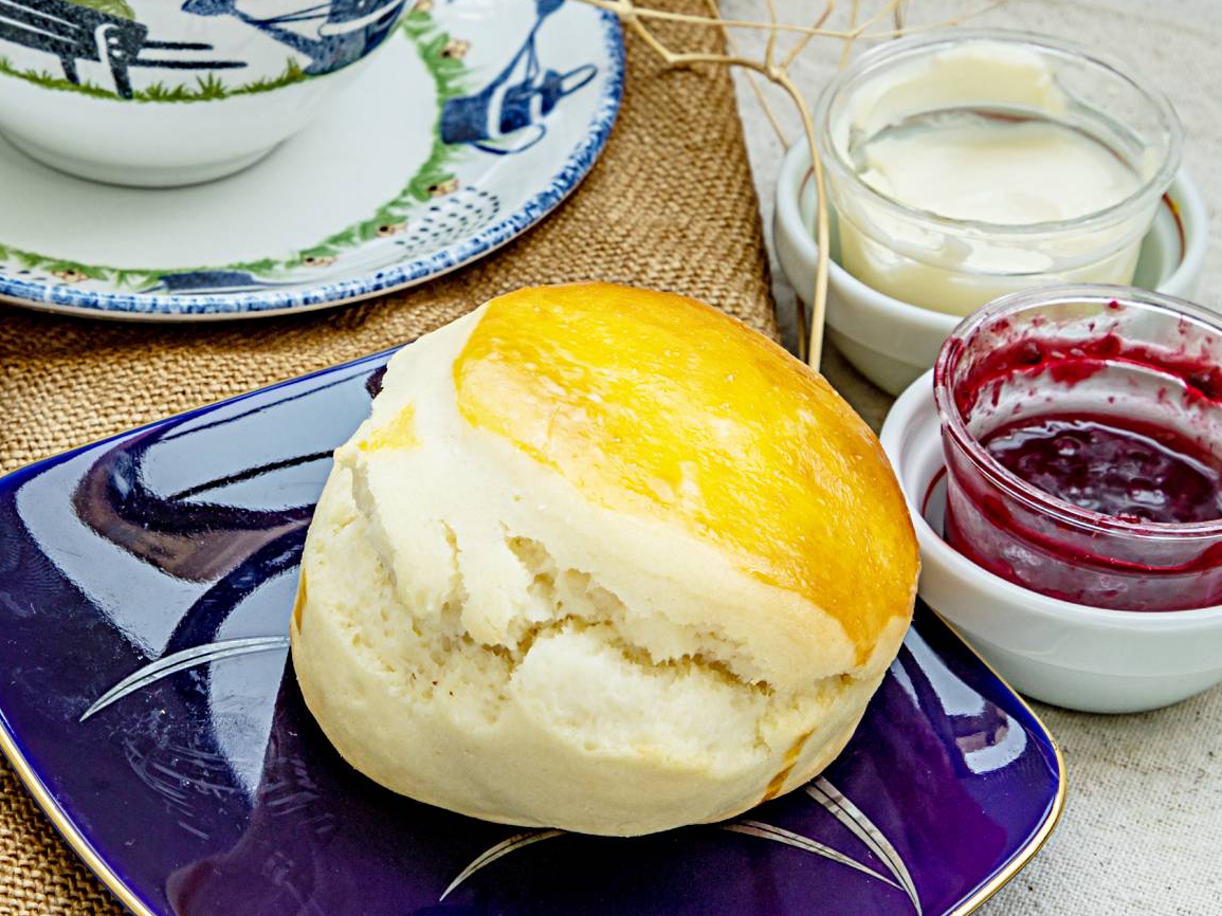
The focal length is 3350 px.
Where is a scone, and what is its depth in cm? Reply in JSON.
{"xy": [602, 568], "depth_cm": 37.7}
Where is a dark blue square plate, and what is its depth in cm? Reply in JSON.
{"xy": [329, 855], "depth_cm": 38.0}
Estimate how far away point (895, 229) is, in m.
0.46
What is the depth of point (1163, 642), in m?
0.41
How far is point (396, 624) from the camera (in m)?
0.38
